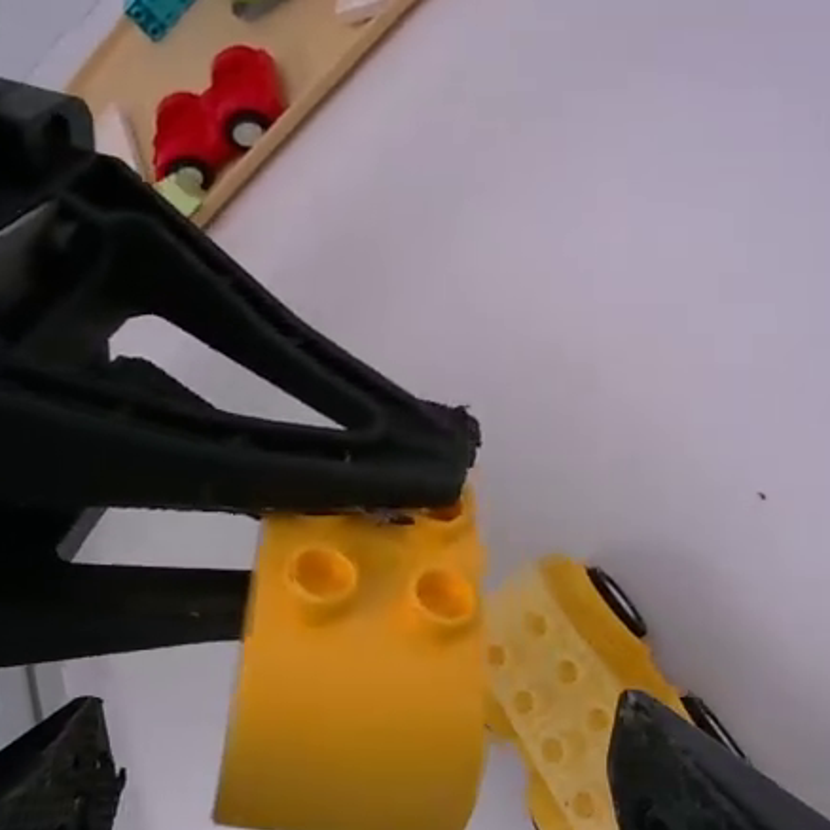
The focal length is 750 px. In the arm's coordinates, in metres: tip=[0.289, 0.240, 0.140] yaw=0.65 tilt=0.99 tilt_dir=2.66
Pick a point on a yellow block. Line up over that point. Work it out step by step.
Yellow block: pixel (355, 728)
Going straight down, the gripper lands at: (362, 736)
Error right in the image ≈ 0.002 m
Error up in the image ≈ 0.001 m
Image right, in the arm's axes = (cos(yaw), sin(yaw)) = (cos(0.65), sin(0.65)) = (0.796, 0.605)
Image up, in the arm's axes = (-sin(yaw), cos(yaw)) = (-0.605, 0.796)
Move = error right × image right + error up × image up = 0.002 × (0.796, 0.605) + 0.001 × (-0.605, 0.796) = (0.001, 0.002) m
Goal = tip + move = (0.289, 0.240) + (0.001, 0.002) = (0.290, 0.242) m
Length of the move = √(0.001² + 0.002²) = 0.002 m
Already lined up (within 0.02 m)? 0.002 < 0.02, so yes
